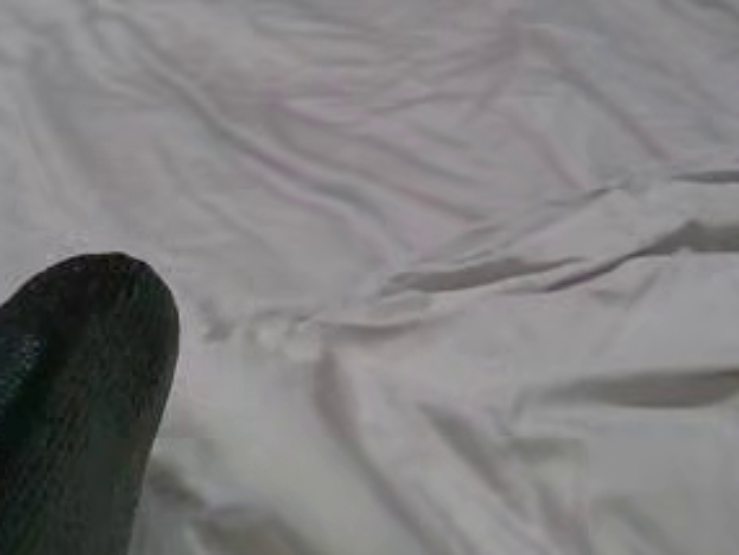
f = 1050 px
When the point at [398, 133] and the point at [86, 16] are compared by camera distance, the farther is the point at [86, 16].
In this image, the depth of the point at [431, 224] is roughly 22.8 inches.
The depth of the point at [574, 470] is 16.3 inches.
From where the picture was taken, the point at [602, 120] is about 25.7 inches away.
